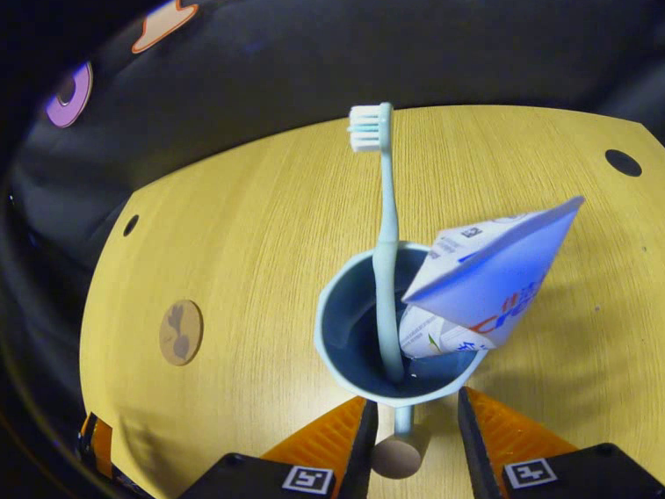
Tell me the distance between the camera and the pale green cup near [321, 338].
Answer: 11.2cm
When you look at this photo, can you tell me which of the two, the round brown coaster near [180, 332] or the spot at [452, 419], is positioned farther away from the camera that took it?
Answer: The round brown coaster near [180, 332]
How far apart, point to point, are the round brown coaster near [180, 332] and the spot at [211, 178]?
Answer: 27.7cm
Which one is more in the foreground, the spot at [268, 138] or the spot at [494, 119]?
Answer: The spot at [494, 119]
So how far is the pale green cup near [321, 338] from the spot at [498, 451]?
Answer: 8.6cm
